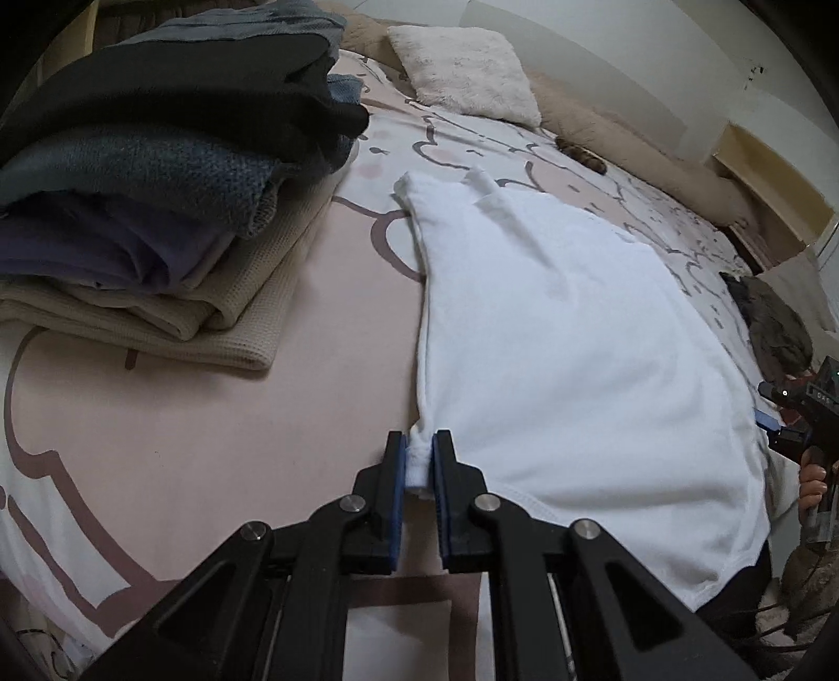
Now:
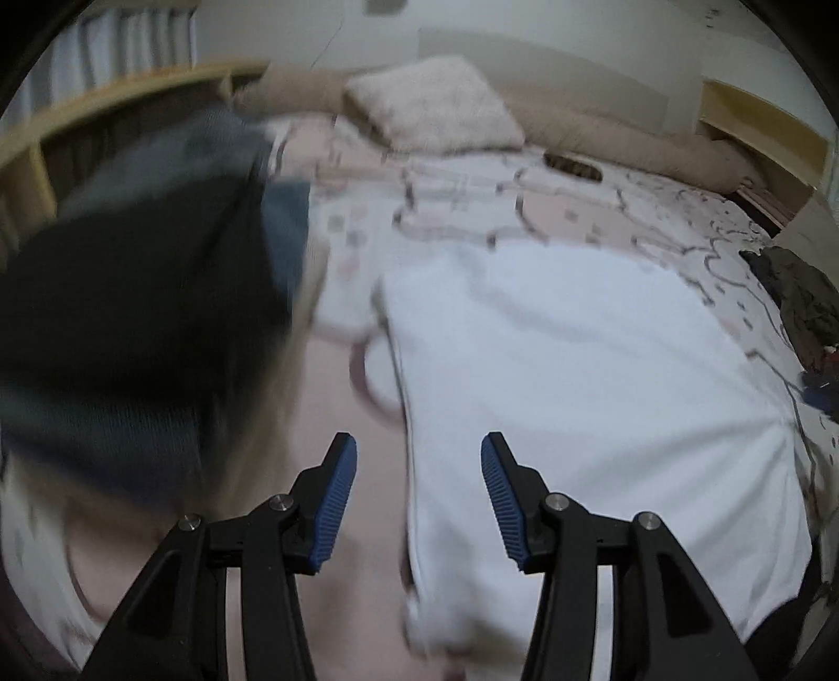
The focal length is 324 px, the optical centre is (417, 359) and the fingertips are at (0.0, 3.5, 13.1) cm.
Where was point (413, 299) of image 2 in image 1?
[435, 194]
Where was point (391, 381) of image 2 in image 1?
[410, 247]
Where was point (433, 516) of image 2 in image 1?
[446, 353]
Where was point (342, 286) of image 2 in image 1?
[365, 180]
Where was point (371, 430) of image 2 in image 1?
[389, 272]
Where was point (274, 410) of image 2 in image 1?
[299, 242]
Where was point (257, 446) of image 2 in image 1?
[279, 266]
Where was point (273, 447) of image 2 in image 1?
[293, 274]
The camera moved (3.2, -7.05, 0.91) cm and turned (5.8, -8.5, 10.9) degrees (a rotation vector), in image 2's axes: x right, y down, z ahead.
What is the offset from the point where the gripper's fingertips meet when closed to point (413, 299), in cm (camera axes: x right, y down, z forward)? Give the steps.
Same point in image 1: (435, 194)
Lens distortion: too large to triangulate
Depth ~ 26.9 cm
Right of the camera = (x - centre x) * depth / focal length = (413 - 417) * 26.9 / 324 = -0.3 cm
Down from the camera = (y - centre y) * depth / focal length = (299 - 359) * 26.9 / 324 = -5.0 cm
From the fingertips = (right, down, depth) - fingertips = (-0.3, -5.0, 26.9) - (0.0, 3.5, 13.1) = (-0.3, -8.5, 13.8) cm
If I closed now, would that point be between the fingertips? no
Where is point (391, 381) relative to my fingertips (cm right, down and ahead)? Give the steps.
Same point in image 1: (410, 247)
Lens distortion: small
Corrected for the turn = (410, 247) rotated by (-5.8, 8.5, -10.9) degrees = (440, 281)
Parallax in y = 281 - 381 = -100 px
Pixels from centre = 281 - 359 = -78 px
Depth = (focal length * move down - pixels from centre * move ahead) / parallax = (324 * (-7.05) - (-78) * 0.91) / (-100) = (-2284.2 - (-70.98)) / (-100) = -2213.22 / (-100) = 22.1 cm
Right of the camera = (x - centre x) * depth / focal length = (391 - 417) * 22.1 / 324 = -1.8 cm
Down from the camera = (y - centre y) * depth / focal length = (381 - 359) * 22.1 / 324 = 1.5 cm
From the fingertips = (right, down, depth) - fingertips = (-1.8, 1.5, 22.1) - (0.0, 3.5, 13.1) = (-1.8, -2.0, 9.0) cm
If I closed now, would that point be between the fingertips? no
